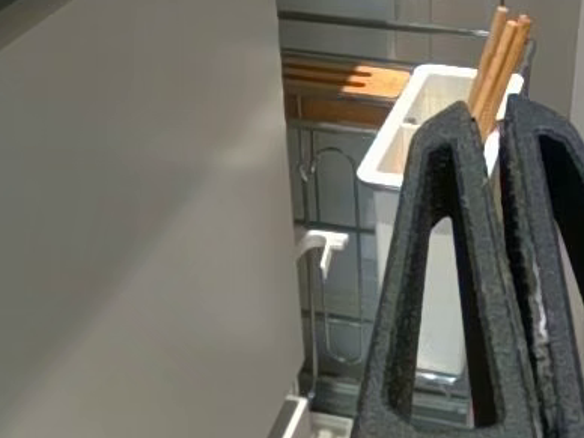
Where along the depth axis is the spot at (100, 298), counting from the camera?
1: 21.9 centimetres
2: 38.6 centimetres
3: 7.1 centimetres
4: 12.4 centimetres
2

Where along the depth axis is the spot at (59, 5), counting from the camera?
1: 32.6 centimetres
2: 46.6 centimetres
1

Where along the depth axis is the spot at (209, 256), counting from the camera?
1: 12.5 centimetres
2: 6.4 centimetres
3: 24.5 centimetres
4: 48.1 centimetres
4

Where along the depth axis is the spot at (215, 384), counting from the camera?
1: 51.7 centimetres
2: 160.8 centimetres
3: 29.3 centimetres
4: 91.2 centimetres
1

